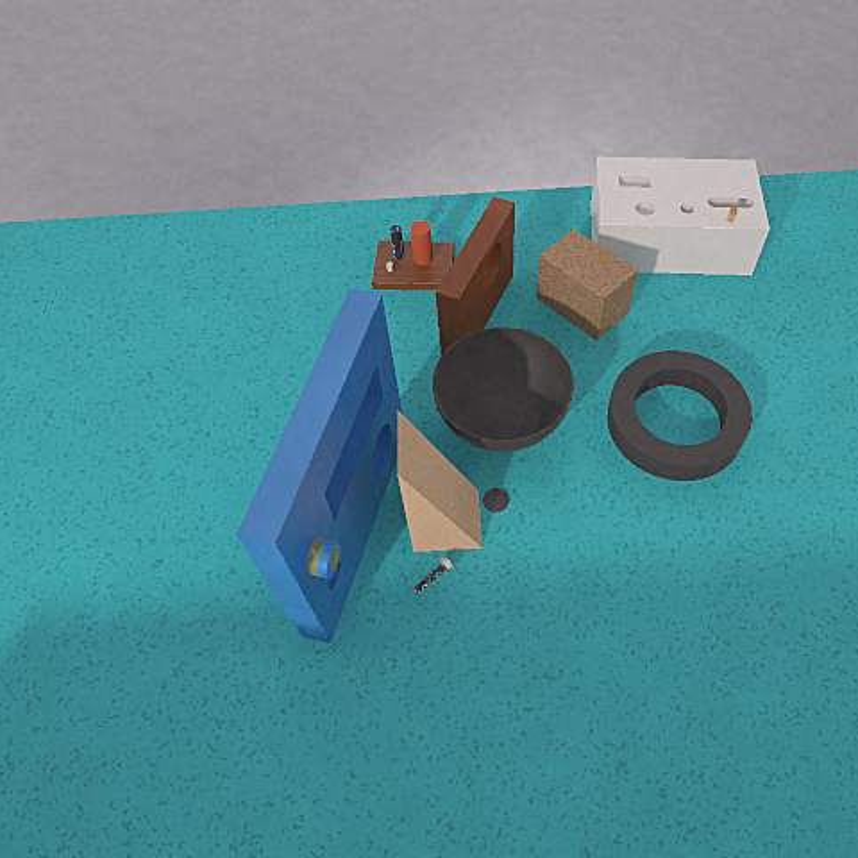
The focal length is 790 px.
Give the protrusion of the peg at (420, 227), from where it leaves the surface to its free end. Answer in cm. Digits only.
3.9
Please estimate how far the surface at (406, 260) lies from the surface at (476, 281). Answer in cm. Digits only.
13.3
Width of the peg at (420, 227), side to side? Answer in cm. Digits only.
1.9
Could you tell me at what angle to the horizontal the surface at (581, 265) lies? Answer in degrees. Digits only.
0
